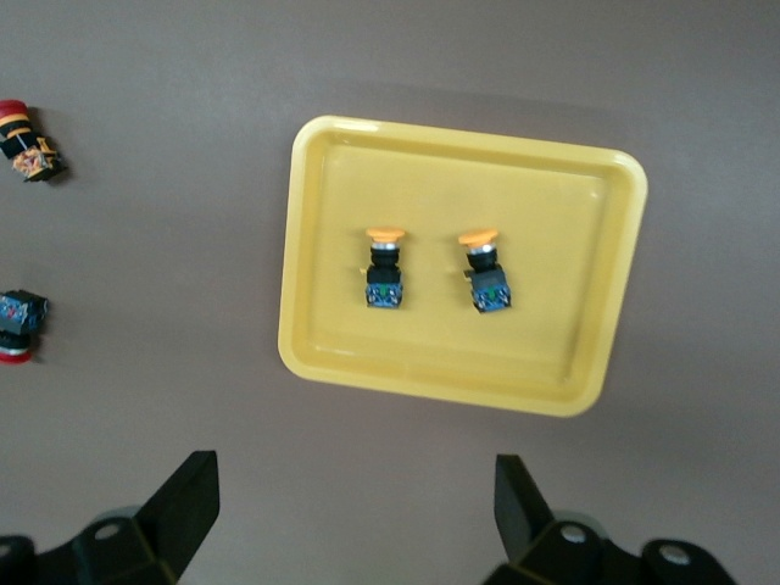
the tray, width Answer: About 332 mm.
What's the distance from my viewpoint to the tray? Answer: About 463 mm.
